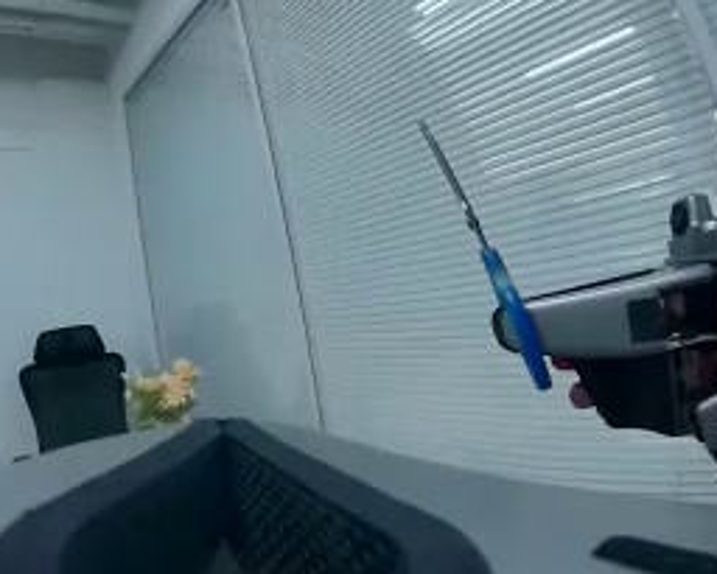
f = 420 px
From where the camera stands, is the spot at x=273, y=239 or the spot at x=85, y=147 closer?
The spot at x=273, y=239.
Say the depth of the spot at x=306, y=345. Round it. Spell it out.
One hundred thirty-three centimetres.
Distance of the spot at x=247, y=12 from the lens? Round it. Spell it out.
One hundred twenty-seven centimetres.
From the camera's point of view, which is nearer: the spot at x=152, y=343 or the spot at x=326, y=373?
The spot at x=326, y=373.
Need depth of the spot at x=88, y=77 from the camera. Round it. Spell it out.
Two hundred two centimetres.
